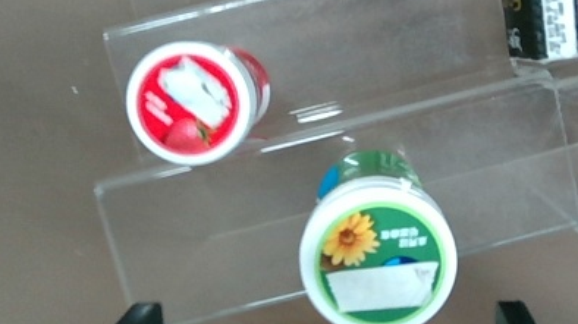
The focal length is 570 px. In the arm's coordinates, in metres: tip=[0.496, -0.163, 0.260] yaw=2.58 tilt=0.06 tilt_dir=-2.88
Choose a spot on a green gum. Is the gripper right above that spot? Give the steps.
Green gum: pixel (383, 260)
Where the gripper would land: (335, 261)
Offset right in the image ~ 0.017 m
Offset up in the image ~ 0.000 m
Image right, in the arm's axes = (cos(yaw), sin(yaw)) = (cos(2.58), sin(2.58)) = (-0.846, 0.533)
Image up, in the arm's axes = (-sin(yaw), cos(yaw)) = (-0.533, -0.846)
Move = offset right * image right + offset up * image up = 0.017 * (-0.846, 0.533) + 0.000 * (-0.533, -0.846) = (-0.014, 0.009) m
New position = tip + move = (0.496, -0.163) + (-0.014, 0.009) = (0.482, -0.154) m
Distance to move = sqrt((-0.014)**2 + 0.009**2) = 0.017 m
Lined up (within 0.02 m)? 0.017 < 0.02, so yes
